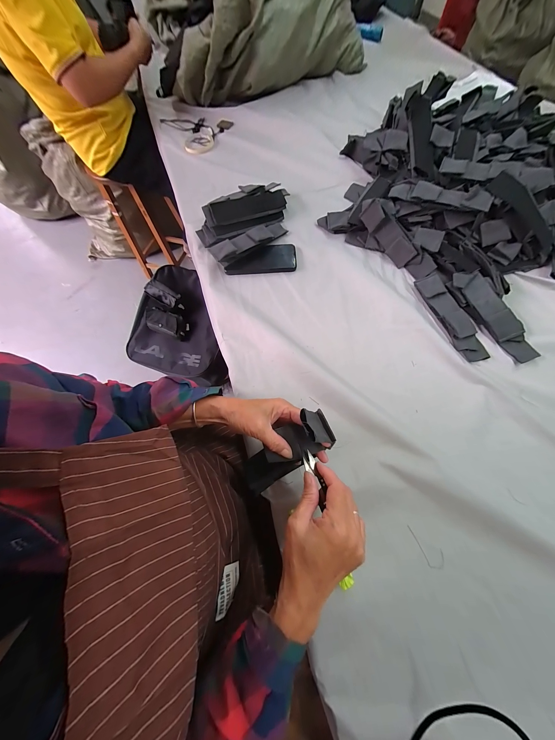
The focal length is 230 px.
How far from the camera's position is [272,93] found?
0.827 m

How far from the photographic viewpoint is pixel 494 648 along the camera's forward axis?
28.5 cm

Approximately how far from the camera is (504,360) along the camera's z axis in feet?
1.414

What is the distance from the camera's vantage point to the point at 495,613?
300 mm

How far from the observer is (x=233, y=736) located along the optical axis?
0.645ft

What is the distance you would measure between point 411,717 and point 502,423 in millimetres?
394

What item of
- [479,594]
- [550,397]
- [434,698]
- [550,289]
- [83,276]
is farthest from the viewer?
[83,276]

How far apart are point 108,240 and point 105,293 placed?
328 millimetres

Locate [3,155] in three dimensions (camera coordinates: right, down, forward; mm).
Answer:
(-1609, -1260, 1377)

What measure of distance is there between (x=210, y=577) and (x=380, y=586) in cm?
22.0

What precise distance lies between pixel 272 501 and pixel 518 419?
42.6cm

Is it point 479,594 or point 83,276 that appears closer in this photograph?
point 479,594

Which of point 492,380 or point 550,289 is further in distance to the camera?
point 550,289

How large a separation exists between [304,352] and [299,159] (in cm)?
62.5

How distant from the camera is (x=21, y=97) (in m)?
1.296

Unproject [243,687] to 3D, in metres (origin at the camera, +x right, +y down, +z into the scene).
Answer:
(-0.031, 0.287, 0.212)

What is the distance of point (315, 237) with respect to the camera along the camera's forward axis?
573mm

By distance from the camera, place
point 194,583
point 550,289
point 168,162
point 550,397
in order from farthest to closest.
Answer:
1. point 168,162
2. point 550,289
3. point 550,397
4. point 194,583

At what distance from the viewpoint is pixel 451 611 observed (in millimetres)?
294

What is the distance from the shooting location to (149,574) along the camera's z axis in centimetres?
18.5

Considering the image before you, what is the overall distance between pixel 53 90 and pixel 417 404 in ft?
4.431

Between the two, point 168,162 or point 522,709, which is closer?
point 522,709

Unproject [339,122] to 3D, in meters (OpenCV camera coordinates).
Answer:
(0.203, -0.805, 0.763)
